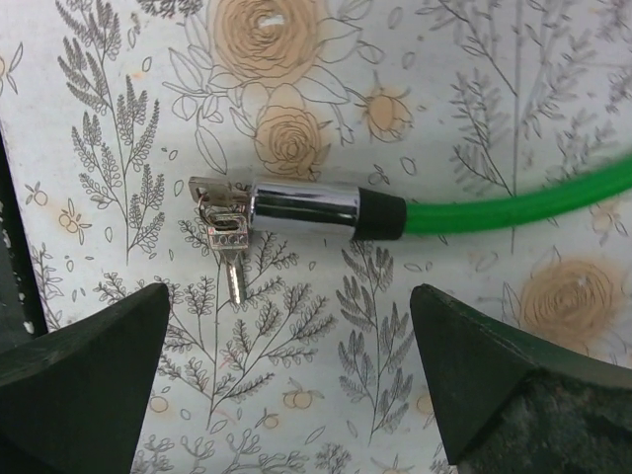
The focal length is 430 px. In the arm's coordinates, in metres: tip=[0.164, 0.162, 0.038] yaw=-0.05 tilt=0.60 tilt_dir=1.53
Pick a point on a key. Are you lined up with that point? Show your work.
Key: at (227, 232)
Going straight down, the gripper lands at: (290, 262)
Offset right in the image ≈ -0.026 m
Offset up in the image ≈ 0.014 m
Image right, in the arm's axes = (cos(yaw), sin(yaw)) = (cos(-0.05), sin(-0.05)) = (0.999, -0.050)
Image up, in the arm's axes = (-sin(yaw), cos(yaw)) = (0.050, 0.999)
Move = offset right × image right + offset up × image up = -0.026 × (0.999, -0.050) + 0.014 × (0.050, 0.999) = (-0.025, 0.015) m
Goal = tip + move = (0.164, 0.162) + (-0.025, 0.015) = (0.139, 0.177) m
Length of the move = √((-0.025)² + 0.015²) = 0.029 m
Lined up (within 0.02 m)? 0.029 ≥ 0.02, so no
